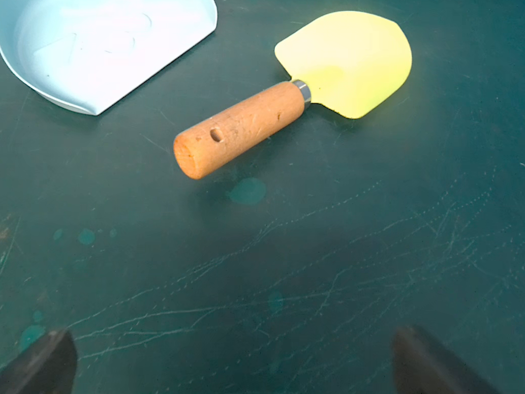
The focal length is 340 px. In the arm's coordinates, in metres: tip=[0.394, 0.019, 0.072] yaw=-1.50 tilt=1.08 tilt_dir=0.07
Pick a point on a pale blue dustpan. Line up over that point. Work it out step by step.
Pale blue dustpan: pixel (102, 6)
Going straight down, the gripper lands at: (223, 385)
Offset right in the picture ≈ -0.096 m
Offset up in the picture ≈ 0.230 m
Picture right, in the arm's axes = (cos(yaw), sin(yaw)) = (cos(-1.50), sin(-1.50)) = (0.071, -0.997)
Picture up, in the arm's axes = (-sin(yaw), cos(yaw)) = (0.997, 0.071)
Move = offset right × picture right + offset up × picture up = -0.096 × (0.071, -0.997) + 0.230 × (0.997, 0.071) = (0.222, 0.112) m
Goal = tip + move = (0.394, 0.019) + (0.222, 0.112) = (0.616, 0.131) m
Distance to move = √(0.222² + 0.112²) = 0.249 m
Lined up before moving (within 0.02 m)? 0.249 ≥ 0.02, so no
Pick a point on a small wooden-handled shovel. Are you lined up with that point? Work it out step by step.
Small wooden-handled shovel: pixel (346, 57)
Going straight down, the gripper lands at: (223, 385)
Offset right in the picture ≈ 0.085 m
Offset up in the picture ≈ 0.187 m
Picture right, in the arm's axes = (cos(yaw), sin(yaw)) = (cos(-1.50), sin(-1.50)) = (0.071, -0.997)
Picture up, in the arm's axes = (-sin(yaw), cos(yaw)) = (0.997, 0.071)
Move = offset right × picture right + offset up × picture up = 0.085 × (0.071, -0.997) + 0.187 × (0.997, 0.071) = (0.192, -0.071) m
Goal = tip + move = (0.394, 0.019) + (0.192, -0.071) = (0.586, -0.052) m
Distance to move = √(0.192² + (-0.071)²) = 0.205 m
Lined up (within 0.02 m)? 0.205 ≥ 0.02, so no
